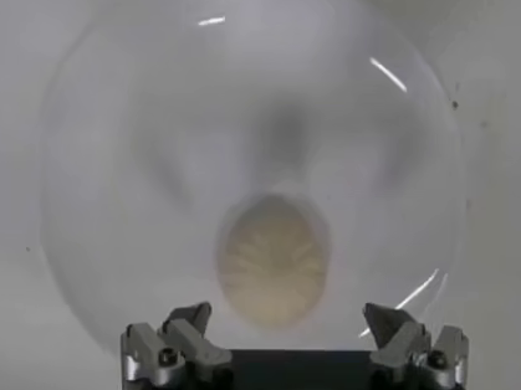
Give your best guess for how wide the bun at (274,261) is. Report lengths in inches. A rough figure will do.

3 in

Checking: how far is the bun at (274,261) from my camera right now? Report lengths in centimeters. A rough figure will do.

31 cm

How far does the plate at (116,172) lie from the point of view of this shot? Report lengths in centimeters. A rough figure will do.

29 cm

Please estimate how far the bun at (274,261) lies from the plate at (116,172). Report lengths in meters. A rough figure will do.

0.13 m

